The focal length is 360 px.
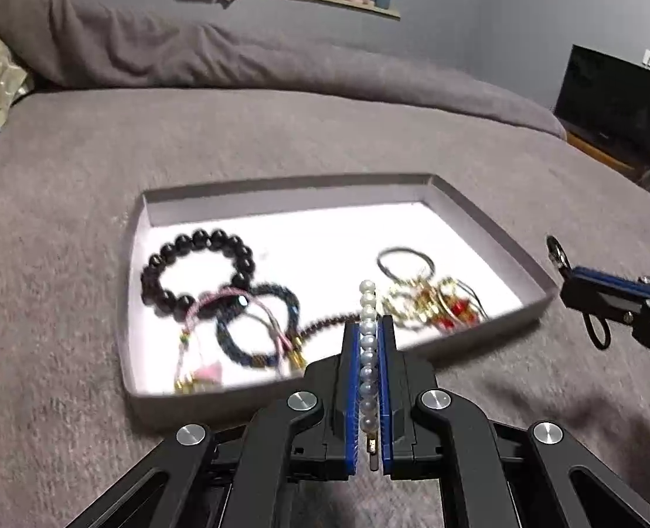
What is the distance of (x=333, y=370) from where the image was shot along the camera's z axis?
0.098 m

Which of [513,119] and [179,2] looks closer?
[513,119]

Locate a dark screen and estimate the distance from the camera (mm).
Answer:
(618, 107), 1176 mm

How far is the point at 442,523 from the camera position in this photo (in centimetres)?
12.9

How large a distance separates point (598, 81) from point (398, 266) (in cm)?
184.0

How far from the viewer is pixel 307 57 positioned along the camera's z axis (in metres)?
0.773

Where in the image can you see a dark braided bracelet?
(260, 323)

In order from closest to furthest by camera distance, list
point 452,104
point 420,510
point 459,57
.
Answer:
point 420,510
point 452,104
point 459,57

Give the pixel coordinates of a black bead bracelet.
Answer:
[197,275]

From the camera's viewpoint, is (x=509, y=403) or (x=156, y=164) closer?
(x=509, y=403)

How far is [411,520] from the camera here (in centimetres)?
13.1

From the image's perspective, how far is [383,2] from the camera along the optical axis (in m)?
1.935

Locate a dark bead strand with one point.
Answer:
(327, 323)

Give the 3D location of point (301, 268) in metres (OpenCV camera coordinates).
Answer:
(-0.018, 0.004, 0.273)

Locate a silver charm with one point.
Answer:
(557,254)

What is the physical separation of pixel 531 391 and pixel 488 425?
0.555 ft

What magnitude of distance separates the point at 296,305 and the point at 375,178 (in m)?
0.168

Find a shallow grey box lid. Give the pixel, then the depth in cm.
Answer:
(528, 266), 26.6 cm

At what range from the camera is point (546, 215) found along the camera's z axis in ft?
1.372

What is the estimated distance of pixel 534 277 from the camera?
261 millimetres

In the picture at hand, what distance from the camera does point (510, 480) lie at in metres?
0.063

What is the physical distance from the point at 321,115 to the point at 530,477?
2.217 feet

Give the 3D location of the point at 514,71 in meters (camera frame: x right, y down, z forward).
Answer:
(1.241, -1.290, 1.918)
